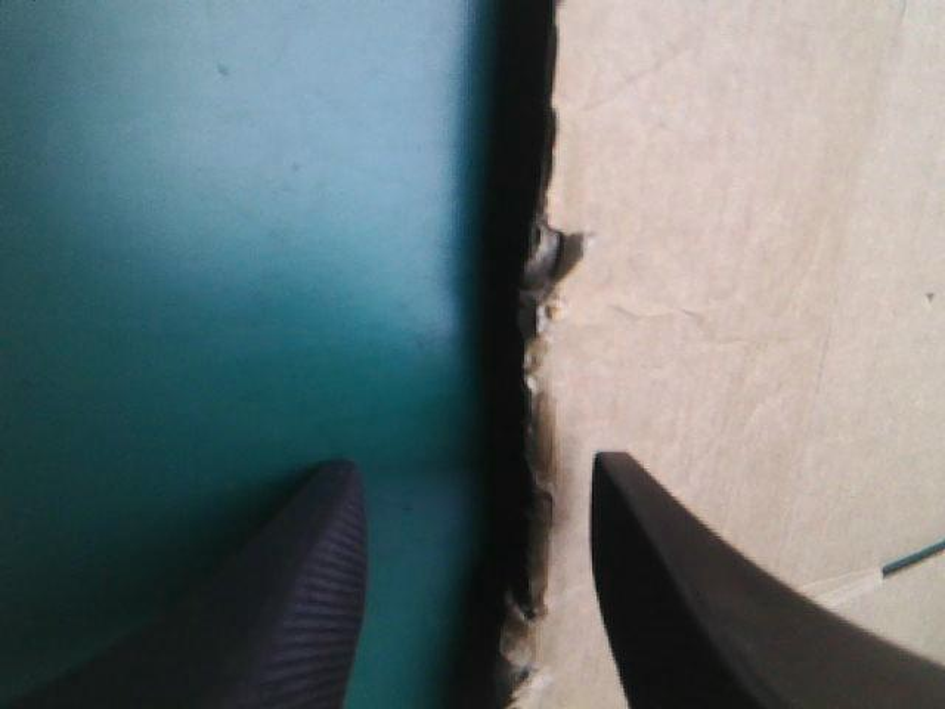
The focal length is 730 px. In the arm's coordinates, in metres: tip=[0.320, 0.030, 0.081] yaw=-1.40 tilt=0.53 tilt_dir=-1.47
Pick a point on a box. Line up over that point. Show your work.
Box: pixel (739, 296)
Spot straight below the gripper: (443, 475)
Error right in the picture ~ 0.070 m
Error up in the picture ~ 0.019 m
Picture right, in the arm's axes = (cos(yaw), sin(yaw)) = (cos(-1.40), sin(-1.40)) = (0.170, -0.985)
Picture up, in the arm's axes = (-sin(yaw), cos(yaw)) = (0.985, 0.170)
Move = error right * picture right + error up * picture up = 0.070 * (0.170, -0.985) + 0.019 * (0.985, 0.170) = (0.031, -0.066) m
New position = tip + move = (0.320, 0.030) + (0.031, -0.066) = (0.351, -0.036) m
Length of the move = sqrt(0.031**2 + (-0.066)**2) = 0.073 m
Lined up already (within 0.02 m)? 0.073 >= 0.02, so no
